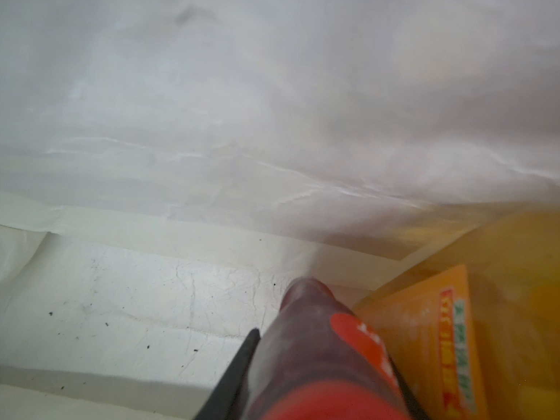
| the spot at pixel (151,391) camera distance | 18.4 cm |
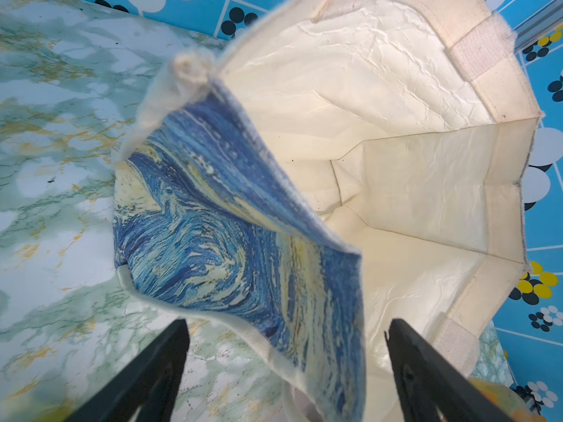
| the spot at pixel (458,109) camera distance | 22.1 cm |
